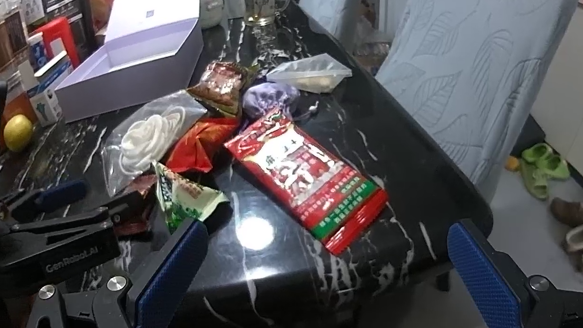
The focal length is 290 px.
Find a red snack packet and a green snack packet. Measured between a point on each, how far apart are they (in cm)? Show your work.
Red snack packet: at (327, 194), depth ≈ 19.8 cm
Green snack packet: at (182, 198), depth ≈ 18.6 cm
Difference across the image ≈ 10.3 cm
Depth difference = 19.8 - 18.6 = 1.2 cm
Total distance = √(difference across the image² + depth difference²) = √(10.3² + 1.2²) = 10.4 cm
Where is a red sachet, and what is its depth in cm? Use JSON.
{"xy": [201, 142], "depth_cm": 22.6}
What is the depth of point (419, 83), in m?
0.59
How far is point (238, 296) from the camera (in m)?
0.15
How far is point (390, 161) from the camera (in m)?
0.24
